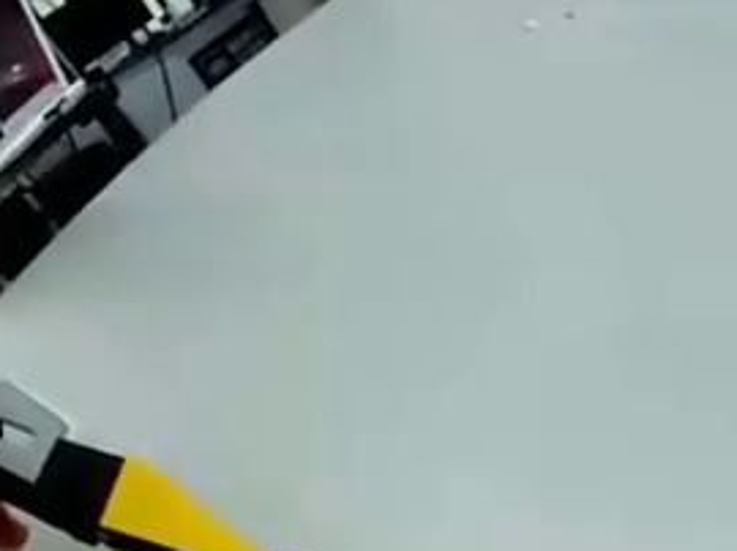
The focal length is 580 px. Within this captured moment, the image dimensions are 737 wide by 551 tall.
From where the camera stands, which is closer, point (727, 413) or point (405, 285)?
point (727, 413)

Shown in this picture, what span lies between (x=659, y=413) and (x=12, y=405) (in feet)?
0.608

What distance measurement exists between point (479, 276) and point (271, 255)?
127 millimetres

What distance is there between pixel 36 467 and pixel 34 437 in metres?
0.011

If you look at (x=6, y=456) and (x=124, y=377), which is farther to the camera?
(x=124, y=377)

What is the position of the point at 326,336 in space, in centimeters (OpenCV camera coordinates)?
(-1.7, 2.5, 23.2)

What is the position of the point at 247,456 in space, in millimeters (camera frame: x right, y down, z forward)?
(-43, 66, 198)

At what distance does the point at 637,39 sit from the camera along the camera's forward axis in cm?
32.7

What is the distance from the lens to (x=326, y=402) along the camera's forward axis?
0.203 metres

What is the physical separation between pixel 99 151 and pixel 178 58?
663mm

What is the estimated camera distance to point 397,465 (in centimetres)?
17.0

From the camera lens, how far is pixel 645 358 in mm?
161

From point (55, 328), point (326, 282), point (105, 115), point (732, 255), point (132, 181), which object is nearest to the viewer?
point (732, 255)

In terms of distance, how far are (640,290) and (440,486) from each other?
9.4 cm

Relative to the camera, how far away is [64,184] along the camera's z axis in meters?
2.453

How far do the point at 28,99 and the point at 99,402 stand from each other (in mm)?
618

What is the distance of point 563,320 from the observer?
0.187m

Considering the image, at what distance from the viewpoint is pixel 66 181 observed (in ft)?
8.019

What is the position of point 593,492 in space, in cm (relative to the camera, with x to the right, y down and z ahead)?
(6.1, 5.4, 13.7)

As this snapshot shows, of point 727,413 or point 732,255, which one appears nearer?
point 727,413

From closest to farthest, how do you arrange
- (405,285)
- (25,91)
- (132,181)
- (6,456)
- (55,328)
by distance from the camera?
(6,456) < (405,285) < (55,328) < (132,181) < (25,91)

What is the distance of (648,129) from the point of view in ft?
0.816

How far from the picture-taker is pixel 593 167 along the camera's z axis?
244 mm
